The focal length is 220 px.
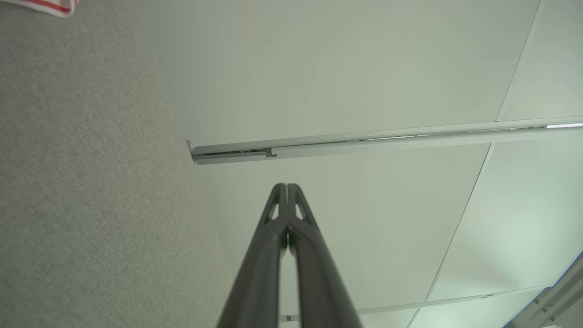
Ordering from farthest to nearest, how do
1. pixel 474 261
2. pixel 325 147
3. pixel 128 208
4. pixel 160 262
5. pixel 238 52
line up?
pixel 474 261, pixel 325 147, pixel 238 52, pixel 160 262, pixel 128 208

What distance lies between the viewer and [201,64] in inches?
23.53

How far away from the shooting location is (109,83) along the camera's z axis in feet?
0.686

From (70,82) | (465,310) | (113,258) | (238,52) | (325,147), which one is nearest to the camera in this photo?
(70,82)

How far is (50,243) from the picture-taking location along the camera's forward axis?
0.136 meters

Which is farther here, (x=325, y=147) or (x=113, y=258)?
(x=325, y=147)

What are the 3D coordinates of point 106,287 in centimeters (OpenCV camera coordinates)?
(-15.0, 9.3, 17.5)

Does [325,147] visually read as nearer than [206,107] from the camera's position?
No

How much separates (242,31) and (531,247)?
5.420ft

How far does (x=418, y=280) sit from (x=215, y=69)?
1.290 m

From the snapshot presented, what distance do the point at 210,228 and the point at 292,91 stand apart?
1.430 feet

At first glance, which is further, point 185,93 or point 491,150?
point 491,150

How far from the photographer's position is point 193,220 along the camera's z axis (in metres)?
0.370

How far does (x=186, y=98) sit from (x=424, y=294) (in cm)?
144.0

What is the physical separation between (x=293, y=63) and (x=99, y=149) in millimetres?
540

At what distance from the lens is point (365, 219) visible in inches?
35.28

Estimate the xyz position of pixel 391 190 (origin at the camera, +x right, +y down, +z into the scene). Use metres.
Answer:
(0.374, 0.063, 0.840)

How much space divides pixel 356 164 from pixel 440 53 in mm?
405

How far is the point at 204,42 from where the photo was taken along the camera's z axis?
573 millimetres

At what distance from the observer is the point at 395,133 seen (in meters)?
0.740

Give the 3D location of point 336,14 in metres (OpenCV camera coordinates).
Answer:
(0.114, -0.408, 0.564)

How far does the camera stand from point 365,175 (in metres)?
0.800

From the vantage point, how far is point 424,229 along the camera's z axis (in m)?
0.951
